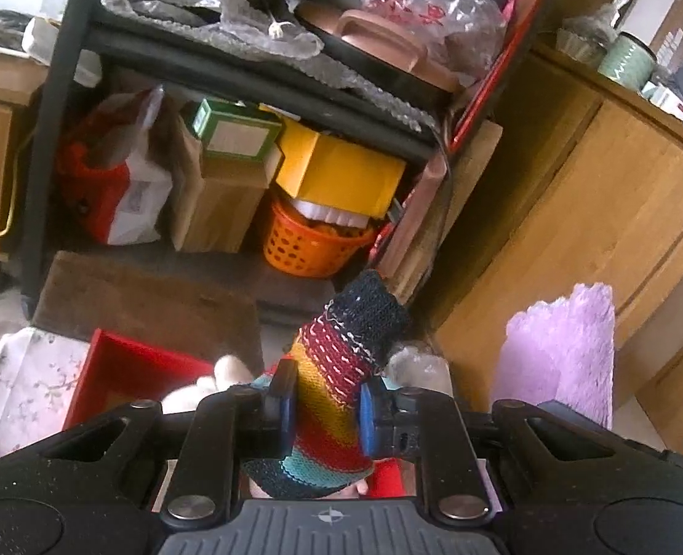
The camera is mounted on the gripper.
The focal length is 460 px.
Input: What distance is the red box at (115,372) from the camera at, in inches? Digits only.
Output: 14.9
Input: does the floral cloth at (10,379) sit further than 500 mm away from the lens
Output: No
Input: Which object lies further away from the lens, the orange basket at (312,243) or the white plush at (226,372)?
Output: orange basket
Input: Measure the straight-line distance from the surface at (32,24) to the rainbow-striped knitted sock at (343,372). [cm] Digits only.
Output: 70.6
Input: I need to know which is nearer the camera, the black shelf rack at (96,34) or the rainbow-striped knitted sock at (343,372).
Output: rainbow-striped knitted sock
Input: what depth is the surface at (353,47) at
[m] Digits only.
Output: 0.541
